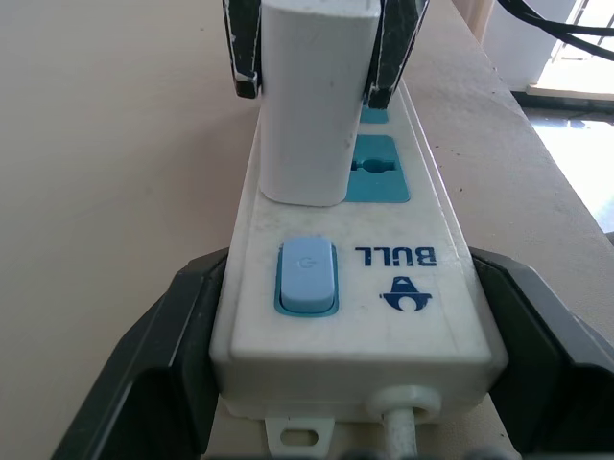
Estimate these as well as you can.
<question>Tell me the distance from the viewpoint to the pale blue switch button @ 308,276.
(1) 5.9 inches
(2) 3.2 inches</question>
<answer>(2)</answer>
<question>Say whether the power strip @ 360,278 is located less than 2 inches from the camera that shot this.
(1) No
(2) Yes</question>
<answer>(1)</answer>
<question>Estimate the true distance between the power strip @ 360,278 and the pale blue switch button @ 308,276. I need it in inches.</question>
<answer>0.5 inches</answer>
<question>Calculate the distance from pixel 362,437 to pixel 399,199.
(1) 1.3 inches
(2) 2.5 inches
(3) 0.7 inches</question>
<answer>(2)</answer>
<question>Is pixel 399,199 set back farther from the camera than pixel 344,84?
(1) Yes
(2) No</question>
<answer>(1)</answer>
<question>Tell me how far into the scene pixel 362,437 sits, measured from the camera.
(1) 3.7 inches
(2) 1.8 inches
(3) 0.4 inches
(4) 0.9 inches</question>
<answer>(1)</answer>
